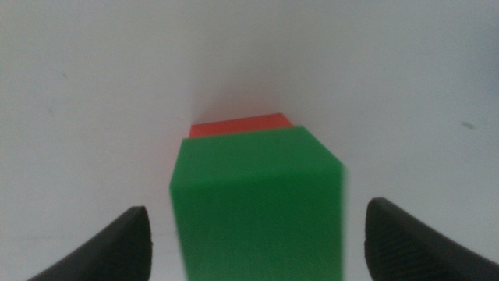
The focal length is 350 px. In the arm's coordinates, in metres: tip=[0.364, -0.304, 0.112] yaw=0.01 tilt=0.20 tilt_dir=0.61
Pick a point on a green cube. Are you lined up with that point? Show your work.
Green cube: at (257, 179)
Going straight down, the gripper lands at: (257, 223)
Offset right in the image ≈ 0.001 m
Offset up in the image ≈ 0.016 m
Image right, in the arm's axes = (cos(yaw), sin(yaw)) = (cos(0.01), sin(0.01)) = (1.000, 0.010)
Image up, in the arm's axes = (-sin(yaw), cos(yaw)) = (-0.010, 1.000)
Move = offset right · image right + offset up · image up = 0.001 · (1.000, 0.010) + 0.016 · (-0.010, 1.000) = (0.001, 0.016) m
New position = tip + move = (0.364, -0.304) + (0.001, 0.016) = (0.365, -0.288) m
Distance to move = √(0.001² + 0.016²) = 0.016 m
Lined up (within 0.02 m)? 0.016 < 0.02, so yes
